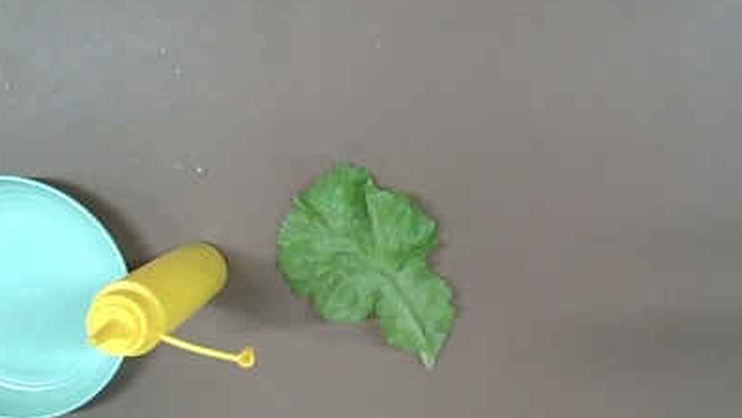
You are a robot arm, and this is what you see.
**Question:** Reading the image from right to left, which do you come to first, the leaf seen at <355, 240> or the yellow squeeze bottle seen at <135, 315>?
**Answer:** The leaf.

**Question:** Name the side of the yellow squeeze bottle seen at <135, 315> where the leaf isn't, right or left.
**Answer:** Left.

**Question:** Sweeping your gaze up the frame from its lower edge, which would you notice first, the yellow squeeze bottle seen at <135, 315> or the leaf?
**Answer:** The yellow squeeze bottle.

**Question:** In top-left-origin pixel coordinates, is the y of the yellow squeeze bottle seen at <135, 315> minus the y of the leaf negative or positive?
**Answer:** Positive.

